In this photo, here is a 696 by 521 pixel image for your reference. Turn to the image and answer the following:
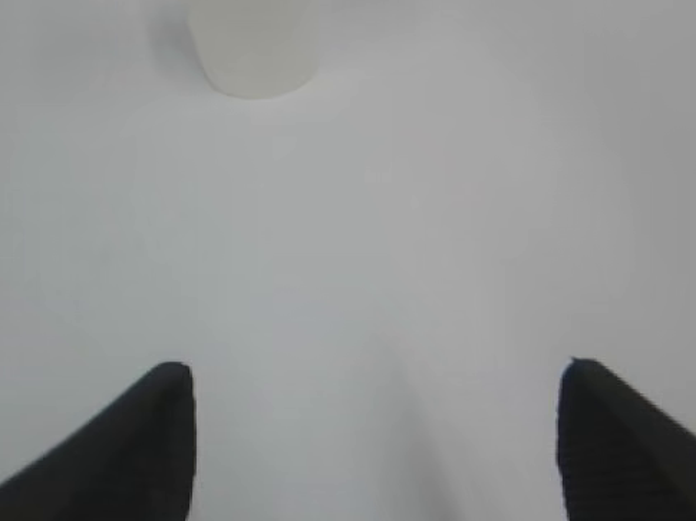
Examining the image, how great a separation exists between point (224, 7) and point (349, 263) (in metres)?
0.116

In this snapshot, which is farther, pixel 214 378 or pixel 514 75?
pixel 514 75

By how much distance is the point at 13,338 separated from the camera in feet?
0.785

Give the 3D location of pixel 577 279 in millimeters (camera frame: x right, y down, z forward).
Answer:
(79, 6, 241)

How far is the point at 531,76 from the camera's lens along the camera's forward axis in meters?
0.316

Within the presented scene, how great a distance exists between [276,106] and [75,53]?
11.3 cm

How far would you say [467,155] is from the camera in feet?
0.934

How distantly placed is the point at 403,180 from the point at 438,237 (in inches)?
1.31

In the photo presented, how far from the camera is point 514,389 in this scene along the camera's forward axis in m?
0.215

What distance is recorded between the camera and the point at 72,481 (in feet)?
0.274

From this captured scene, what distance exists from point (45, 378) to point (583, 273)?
0.589 ft

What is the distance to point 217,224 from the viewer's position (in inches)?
10.54

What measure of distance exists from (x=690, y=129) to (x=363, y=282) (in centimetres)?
15.3

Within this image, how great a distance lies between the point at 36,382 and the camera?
0.228m

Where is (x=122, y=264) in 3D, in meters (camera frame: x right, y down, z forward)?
(-0.081, 0.001, 0.258)

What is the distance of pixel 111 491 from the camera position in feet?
0.289

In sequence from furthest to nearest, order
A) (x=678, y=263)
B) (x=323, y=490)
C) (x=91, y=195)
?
(x=91, y=195) > (x=678, y=263) > (x=323, y=490)

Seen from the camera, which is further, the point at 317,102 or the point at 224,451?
the point at 317,102

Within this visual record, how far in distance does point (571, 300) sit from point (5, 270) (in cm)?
19.9

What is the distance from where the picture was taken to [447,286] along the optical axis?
0.242m

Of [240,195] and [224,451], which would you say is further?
[240,195]

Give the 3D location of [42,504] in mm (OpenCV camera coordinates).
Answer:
(-33, 26, 79)

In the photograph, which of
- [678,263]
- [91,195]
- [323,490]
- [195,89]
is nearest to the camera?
[323,490]
